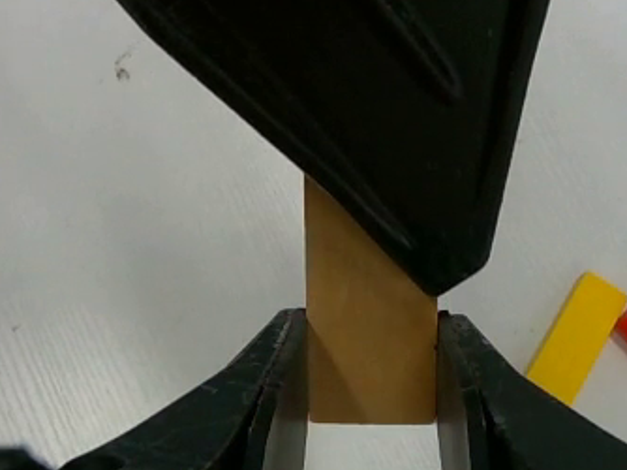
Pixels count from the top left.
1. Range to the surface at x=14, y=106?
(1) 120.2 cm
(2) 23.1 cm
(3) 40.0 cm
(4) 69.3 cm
(3) 40.0 cm
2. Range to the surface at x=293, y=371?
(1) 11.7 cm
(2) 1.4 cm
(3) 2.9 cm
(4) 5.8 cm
(1) 11.7 cm
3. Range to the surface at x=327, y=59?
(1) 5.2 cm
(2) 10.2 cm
(2) 10.2 cm
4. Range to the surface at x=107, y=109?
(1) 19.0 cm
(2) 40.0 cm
(2) 40.0 cm
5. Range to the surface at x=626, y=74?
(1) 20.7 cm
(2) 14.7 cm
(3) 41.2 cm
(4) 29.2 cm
(3) 41.2 cm
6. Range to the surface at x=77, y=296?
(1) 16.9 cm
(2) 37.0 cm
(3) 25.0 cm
(2) 37.0 cm
